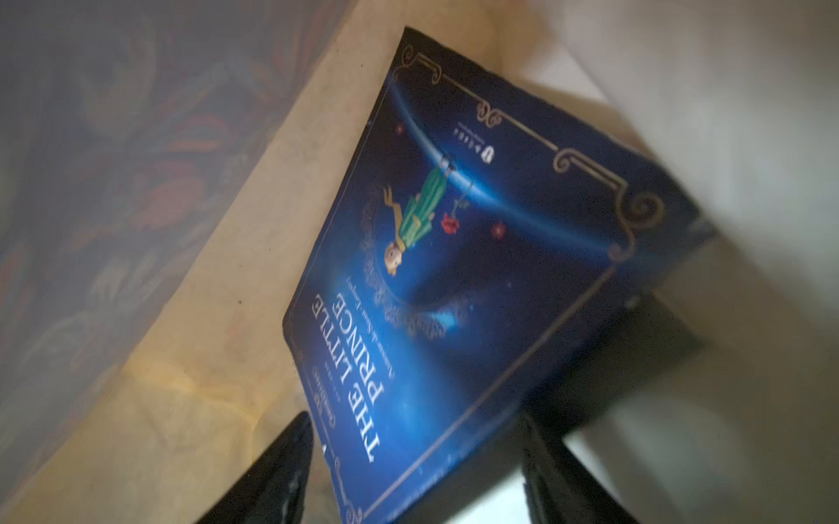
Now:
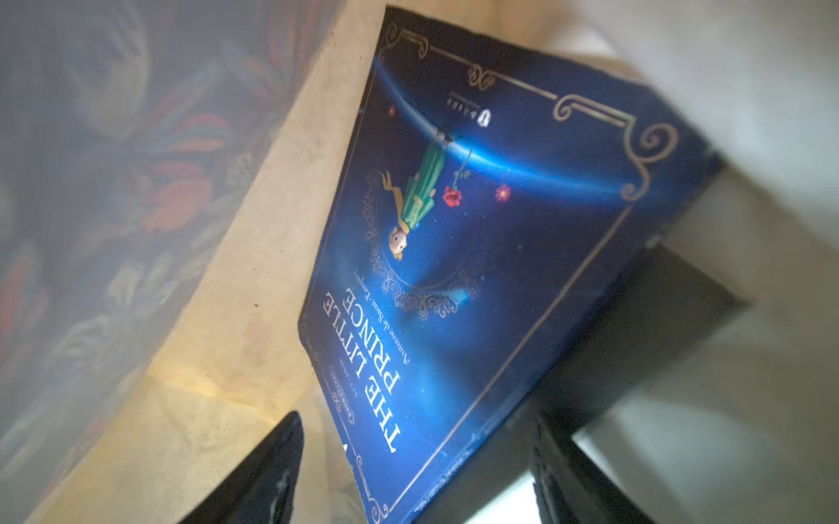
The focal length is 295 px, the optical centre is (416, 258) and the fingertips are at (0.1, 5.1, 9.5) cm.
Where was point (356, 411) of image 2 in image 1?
[338, 416]
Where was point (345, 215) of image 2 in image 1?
[342, 222]
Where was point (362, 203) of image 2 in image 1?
[360, 213]
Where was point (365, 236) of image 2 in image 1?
[361, 245]
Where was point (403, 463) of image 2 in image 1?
[380, 471]
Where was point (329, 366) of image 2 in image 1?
[313, 367]
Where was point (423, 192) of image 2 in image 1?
[422, 214]
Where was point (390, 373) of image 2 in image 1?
[374, 383]
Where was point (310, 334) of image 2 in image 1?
[296, 333]
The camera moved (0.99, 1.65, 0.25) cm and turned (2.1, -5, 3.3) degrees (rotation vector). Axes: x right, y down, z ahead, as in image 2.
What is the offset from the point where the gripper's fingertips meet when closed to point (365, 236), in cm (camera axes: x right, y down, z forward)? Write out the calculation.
Match in image 1: (361, 245)
Lens distortion: small
Corrected for the turn = (361, 245) rotated by (-2.1, 5, -3.3) degrees = (387, 258)
Disparity in x = 387 − 365 = 22 px
Pixels from centre = 387 − 416 = -29 px
Depth = (focal length × move right − pixels from centre × move ahead) ÷ disparity = (295 × 0.99 − (-29) × 0.25) ÷ 22 = (292.05 − (-7.25)) ÷ 22 = 299.3 ÷ 22 = 13.6 cm
Right of the camera = (x − centre x) × depth ÷ focal length = (365 − 416) × 13.6 ÷ 295 = -2.4 cm
Down from the camera = (y − centre y) × depth ÷ focal length = (236 − 258) × 13.6 ÷ 295 = -1.0 cm
From the fingertips = (right, down, depth) − fingertips = (-2.4, -1.0, 13.6) − (0.1, 5.1, 9.5) = (-2.5, -6.1, 4.1) cm
If I closed now, would that point be between the fingertips? no
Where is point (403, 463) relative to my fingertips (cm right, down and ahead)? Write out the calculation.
Match in image 1: (380, 471)
Lens distortion: small, but non-square pixels can throw off triangulation
Estimated depth ≈ 11.9 cm
Right of the camera ≈ -0.6 cm
Down from the camera ≈ 7.7 cm
From the fingertips = (right, down, depth) − fingertips = (-0.6, 7.7, 11.9) − (0.1, 5.1, 9.5) = (-0.7, 2.6, 2.4) cm
If I closed now, would that point be between the fingertips? no
